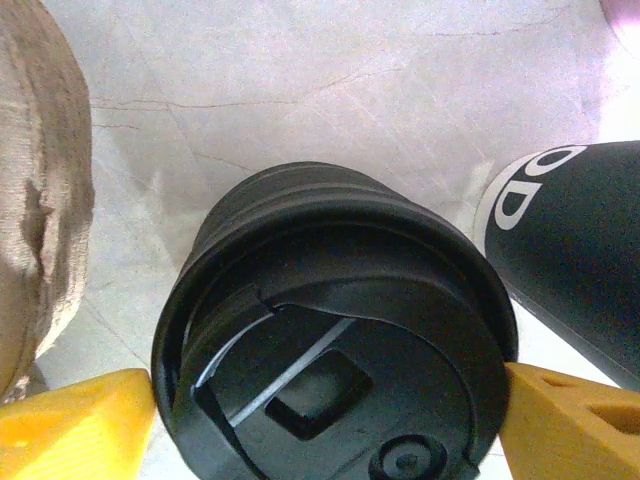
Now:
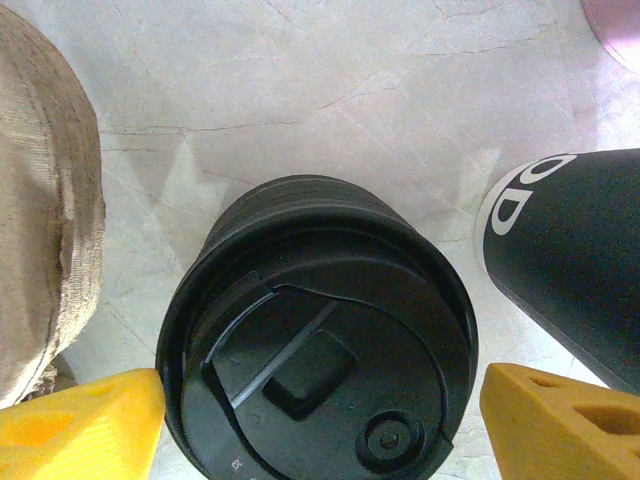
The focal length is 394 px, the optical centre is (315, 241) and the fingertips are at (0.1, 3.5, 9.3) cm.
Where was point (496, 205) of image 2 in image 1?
[500, 198]
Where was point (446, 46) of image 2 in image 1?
[457, 26]
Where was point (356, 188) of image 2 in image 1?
[361, 176]
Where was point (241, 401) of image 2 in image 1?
[241, 420]
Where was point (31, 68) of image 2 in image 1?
[13, 21]
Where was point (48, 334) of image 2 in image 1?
[23, 342]
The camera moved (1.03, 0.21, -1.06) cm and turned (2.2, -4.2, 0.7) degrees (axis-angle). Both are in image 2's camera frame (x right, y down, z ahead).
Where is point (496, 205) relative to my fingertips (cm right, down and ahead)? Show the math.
In image 1: (500, 198)
Lens distortion: small
Without the rotation = (500, 198) rotated by (-2.2, 4.2, -0.7) degrees = (535, 209)
Disparity in x = 535 - 496 = 39 px
Pixels from centre = 535 - 315 = 220 px
Depth = (focal length × move right - pixels from centre × move ahead) / disparity = (394 × 1.03 - 220 × (-1.06)) / 39 = (405.82 - (-233.2)) / 39 = 639.02 / 39 = 16.4 cm
Right of the camera = (x - centre x) × depth / focal length = (496 - 315) × 16.4 / 394 = 7.5 cm
Down from the camera = (y - centre y) × depth / focal length = (205 - 241) × 16.4 / 394 = -1.5 cm
From the fingertips = (right, down, depth) - fingertips = (7.5, -1.5, 16.4) - (0.1, 3.5, 9.3) = (7.4, -5.0, 7.1) cm
Would closing now pinch that exact spot? no
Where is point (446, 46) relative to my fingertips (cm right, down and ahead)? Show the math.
In image 1: (457, 26)
Lens distortion: small
Without the rotation = (457, 26) rotated by (-2.2, 4.2, -0.7) degrees = (485, 37)
Disparity in x = 485 - 446 = 39 px
Pixels from centre = 485 - 315 = 170 px
Depth = (focal length × move right - pixels from centre × move ahead) / disparity = (394 × 1.03 - 170 × (-1.06)) / 39 = (405.82 - (-180.2)) / 39 = 586.02 / 39 = 15.0 cm
Right of the camera = (x - centre x) × depth / focal length = (446 - 315) × 15.0 / 394 = 5.0 cm
Down from the camera = (y - centre y) × depth / focal length = (46 - 241) × 15.0 / 394 = -7.4 cm
From the fingertips = (right, down, depth) - fingertips = (5.0, -7.4, 15.0) - (0.1, 3.5, 9.3) = (4.9, -10.9, 5.7) cm
Would closing now pinch that exact spot? no
